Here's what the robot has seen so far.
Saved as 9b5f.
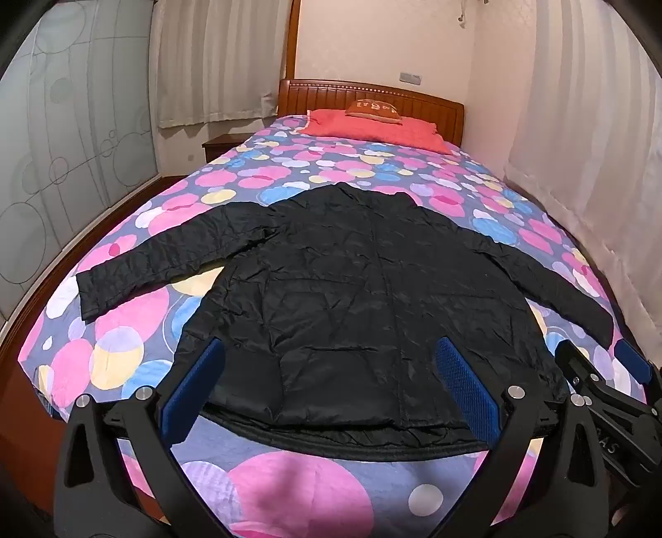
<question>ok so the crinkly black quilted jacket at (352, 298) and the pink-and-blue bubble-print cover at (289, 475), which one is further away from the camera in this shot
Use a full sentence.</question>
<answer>Ranking the crinkly black quilted jacket at (352, 298) and the pink-and-blue bubble-print cover at (289, 475) by depth, the farther comes out as the crinkly black quilted jacket.</answer>
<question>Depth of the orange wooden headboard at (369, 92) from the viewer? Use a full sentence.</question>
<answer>The camera depth at the orange wooden headboard at (369, 92) is 156.4 centimetres.</answer>
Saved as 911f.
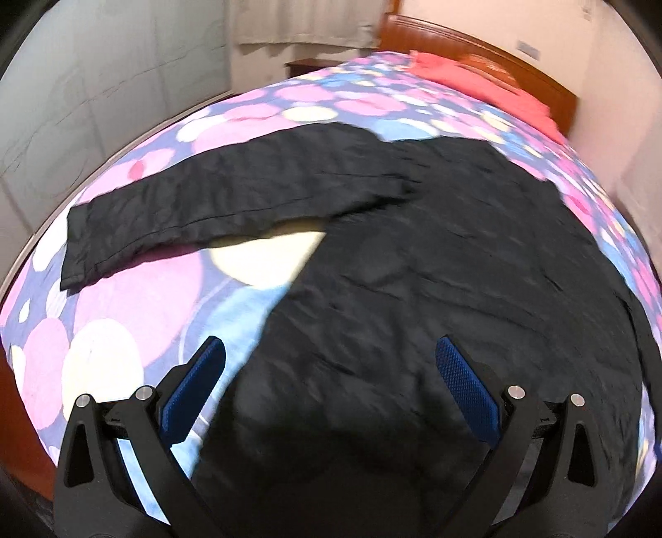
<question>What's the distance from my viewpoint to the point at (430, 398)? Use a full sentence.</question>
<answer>Seen from the camera, the point at (430, 398) lies at a depth of 12.9 centimetres.</answer>
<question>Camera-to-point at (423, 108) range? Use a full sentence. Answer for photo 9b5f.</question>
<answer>The image puts the point at (423, 108) at a depth of 157.1 centimetres.</answer>
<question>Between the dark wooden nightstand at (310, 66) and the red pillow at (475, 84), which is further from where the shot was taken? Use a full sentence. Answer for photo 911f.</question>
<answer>Between the red pillow at (475, 84) and the dark wooden nightstand at (310, 66), the one lying at greater depth is the dark wooden nightstand.</answer>
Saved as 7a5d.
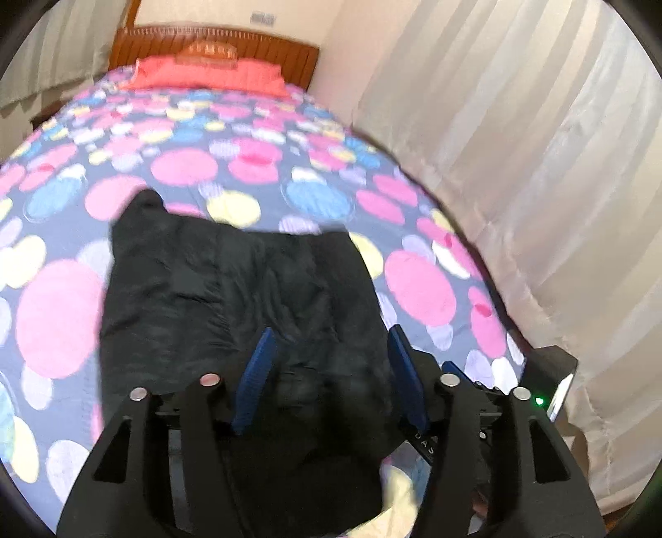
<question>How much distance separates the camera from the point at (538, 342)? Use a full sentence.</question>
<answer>In camera coordinates, the point at (538, 342) has a depth of 38.8 centimetres.</answer>
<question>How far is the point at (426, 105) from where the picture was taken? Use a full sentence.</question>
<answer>Seen from the camera, the point at (426, 105) lies at a depth of 67.3 centimetres.</answer>
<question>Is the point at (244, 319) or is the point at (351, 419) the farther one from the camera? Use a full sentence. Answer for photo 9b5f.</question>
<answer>When the point at (244, 319) and the point at (351, 419) are compared by camera distance, the farther is the point at (244, 319).</answer>
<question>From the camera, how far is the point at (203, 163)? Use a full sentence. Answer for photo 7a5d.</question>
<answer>Looking through the camera, the point at (203, 163) is about 47.4 centimetres away.</answer>
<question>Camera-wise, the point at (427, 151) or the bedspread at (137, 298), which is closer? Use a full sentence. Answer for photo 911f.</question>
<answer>Of the two, the point at (427, 151) and the bedspread at (137, 298), the one nearest the camera is the bedspread at (137, 298).</answer>
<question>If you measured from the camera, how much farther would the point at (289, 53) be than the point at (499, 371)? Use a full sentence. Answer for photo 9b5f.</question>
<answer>The depth of the point at (289, 53) exceeds that of the point at (499, 371) by 116.4 centimetres.</answer>
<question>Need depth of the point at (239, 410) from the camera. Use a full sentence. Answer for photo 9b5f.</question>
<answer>The point at (239, 410) sits 19.4 centimetres from the camera.</answer>
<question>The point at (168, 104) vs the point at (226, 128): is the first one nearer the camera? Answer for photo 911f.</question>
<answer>No.</answer>
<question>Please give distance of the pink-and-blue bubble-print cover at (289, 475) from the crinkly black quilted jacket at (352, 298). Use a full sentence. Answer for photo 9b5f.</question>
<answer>A straight line from the pink-and-blue bubble-print cover at (289, 475) to the crinkly black quilted jacket at (352, 298) would be 22.4 centimetres long.</answer>
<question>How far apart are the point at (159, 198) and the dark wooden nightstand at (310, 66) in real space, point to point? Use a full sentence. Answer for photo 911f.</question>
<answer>From the point at (159, 198) to the dark wooden nightstand at (310, 66) it is 160.2 centimetres.</answer>
